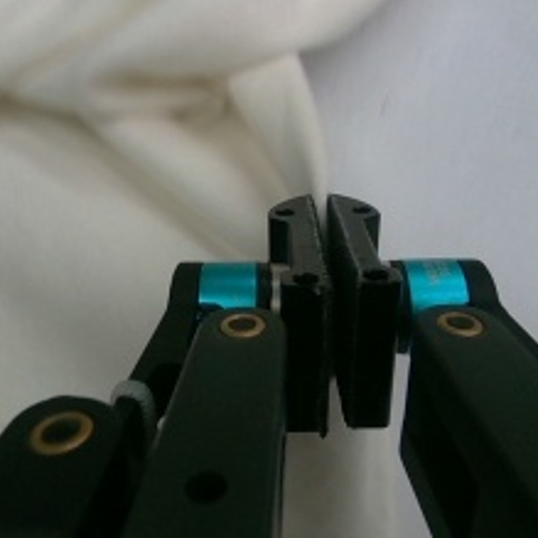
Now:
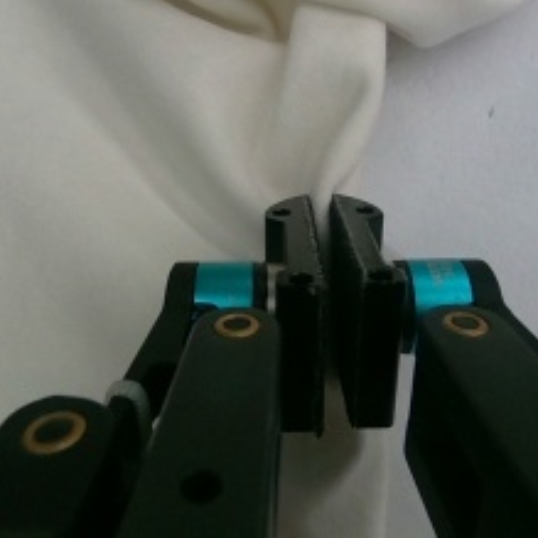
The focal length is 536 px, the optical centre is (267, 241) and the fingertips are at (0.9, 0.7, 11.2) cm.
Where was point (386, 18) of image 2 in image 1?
[296, 47]
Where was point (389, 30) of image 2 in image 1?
[301, 54]
